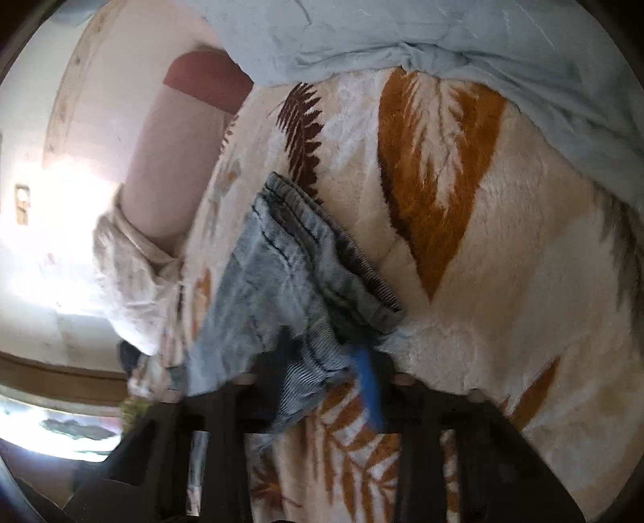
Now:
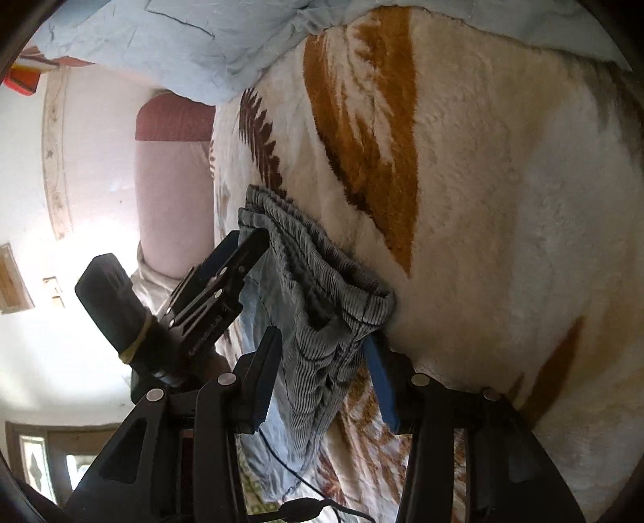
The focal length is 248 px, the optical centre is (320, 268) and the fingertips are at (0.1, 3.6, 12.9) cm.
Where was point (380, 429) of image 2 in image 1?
[353, 436]
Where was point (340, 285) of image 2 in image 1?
[359, 293]
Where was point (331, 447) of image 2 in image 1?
[286, 448]
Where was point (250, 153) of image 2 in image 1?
[284, 143]
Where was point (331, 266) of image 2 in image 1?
[353, 274]
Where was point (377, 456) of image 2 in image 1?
[341, 462]
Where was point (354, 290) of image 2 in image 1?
[372, 300]
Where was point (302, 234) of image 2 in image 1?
[327, 237]
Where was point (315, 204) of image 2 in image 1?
[350, 215]
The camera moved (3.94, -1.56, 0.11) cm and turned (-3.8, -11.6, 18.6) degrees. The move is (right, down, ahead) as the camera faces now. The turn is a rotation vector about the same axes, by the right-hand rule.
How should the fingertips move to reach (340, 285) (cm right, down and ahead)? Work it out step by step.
Match in image 1: (359, 293)
Lens distortion: small
Without the rotation = (359, 293) rotated by (3.8, 11.6, -18.6) degrees = (416, 255)
Shift in x = 416 - 340 = 76 px
Pixels from centre = 416 - 320 = 96 px
Depth = (focal length · move right - pixels from centre · move ahead) / shift = (248 · 3.94 - 96 · 0.11) / 76 = (977.12 - 10.56) / 76 = 966.56 / 76 = 12.7 cm
Right of the camera = (x - centre x) · depth / focal length = (340 - 320) · 12.7 / 248 = 1.0 cm
Down from the camera = (y - centre y) · depth / focal length = (285 - 268) · 12.7 / 248 = 0.9 cm
Offset = (right, down, depth) - fingertips = (1.0, 0.9, 12.7) - (0.1, 3.6, 12.9) = (0.9, -2.7, -0.2) cm
Between the fingers? no
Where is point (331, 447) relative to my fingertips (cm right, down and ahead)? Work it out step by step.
Match in image 1: (286, 448)
Lens distortion: significant, but it mostly cancels in the depth
Without the rotation = (286, 448) rotated by (3.8, 11.6, -18.6) degrees = (391, 420)
Shift in x = 391 - 331 = 60 px
Pixels from centre = 391 - 320 = 71 px
Depth = (focal length · move right - pixels from centre · move ahead) / shift = (248 · 3.94 - 71 · 0.11) / 60 = (977.12 - 7.81) / 60 = 969.31 / 60 = 16.2 cm
Right of the camera ≈ 0.9 cm
Down from the camera ≈ 14.5 cm
Offset = (right, down, depth) - fingertips = (0.9, 14.5, 16.2) - (0.1, 3.6, 12.9) = (0.8, 10.9, 3.3) cm
Between the fingers? no
